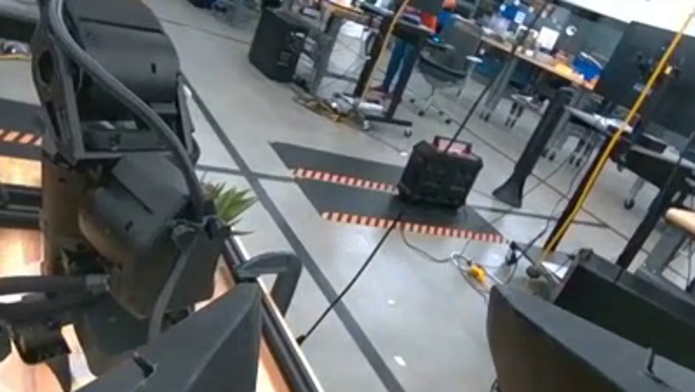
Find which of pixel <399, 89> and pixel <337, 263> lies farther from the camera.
I think pixel <399, 89>.

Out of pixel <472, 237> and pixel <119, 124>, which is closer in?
It looks like pixel <119, 124> is nearer.

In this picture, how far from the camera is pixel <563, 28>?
Around 5.09 m.

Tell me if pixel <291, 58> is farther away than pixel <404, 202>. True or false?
true

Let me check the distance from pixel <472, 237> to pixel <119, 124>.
3.45 m

